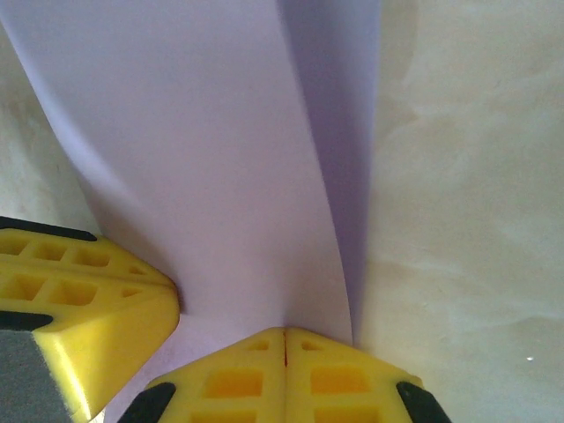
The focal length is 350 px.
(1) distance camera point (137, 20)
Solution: about 92 millimetres
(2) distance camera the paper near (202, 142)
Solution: about 91 millimetres
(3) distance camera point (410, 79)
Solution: about 61 millimetres
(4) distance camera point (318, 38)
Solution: about 67 millimetres
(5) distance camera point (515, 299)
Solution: about 60 millimetres
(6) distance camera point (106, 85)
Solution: about 109 millimetres
